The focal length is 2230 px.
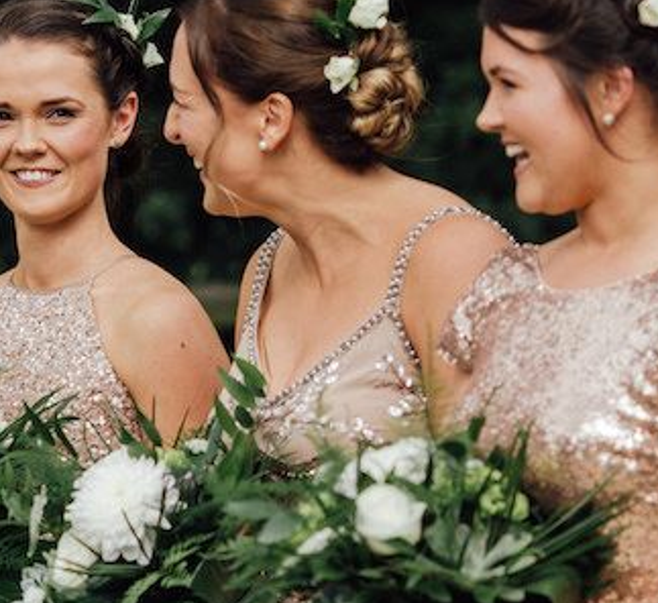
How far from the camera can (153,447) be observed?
3669 mm

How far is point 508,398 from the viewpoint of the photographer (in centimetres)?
329

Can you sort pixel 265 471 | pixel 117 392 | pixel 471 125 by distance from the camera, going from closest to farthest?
pixel 265 471 < pixel 117 392 < pixel 471 125

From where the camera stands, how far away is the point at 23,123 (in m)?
4.56

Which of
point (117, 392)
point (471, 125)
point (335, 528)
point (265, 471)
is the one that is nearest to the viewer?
point (335, 528)

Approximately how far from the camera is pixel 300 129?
4.18 metres

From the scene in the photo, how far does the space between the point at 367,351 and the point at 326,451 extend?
0.94 meters

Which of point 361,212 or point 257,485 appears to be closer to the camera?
point 257,485

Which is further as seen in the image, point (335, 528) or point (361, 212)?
point (361, 212)

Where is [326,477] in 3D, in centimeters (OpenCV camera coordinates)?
(0, 24, 304)

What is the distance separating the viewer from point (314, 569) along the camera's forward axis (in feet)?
9.76

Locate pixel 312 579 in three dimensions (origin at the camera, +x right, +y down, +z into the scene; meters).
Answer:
(-0.02, 0.38, 3.01)

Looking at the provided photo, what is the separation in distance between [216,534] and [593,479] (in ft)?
2.22

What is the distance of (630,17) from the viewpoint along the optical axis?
130 inches

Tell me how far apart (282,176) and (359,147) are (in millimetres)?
157

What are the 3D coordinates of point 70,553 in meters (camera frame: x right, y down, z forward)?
(-0.41, 0.40, 3.54)

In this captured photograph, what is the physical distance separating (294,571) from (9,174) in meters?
1.79

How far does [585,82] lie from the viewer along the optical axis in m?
3.31

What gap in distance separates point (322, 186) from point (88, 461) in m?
0.71

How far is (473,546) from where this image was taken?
2.98 meters

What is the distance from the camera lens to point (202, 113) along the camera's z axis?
419cm

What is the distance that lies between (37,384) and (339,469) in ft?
5.04

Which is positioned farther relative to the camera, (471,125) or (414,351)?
(471,125)
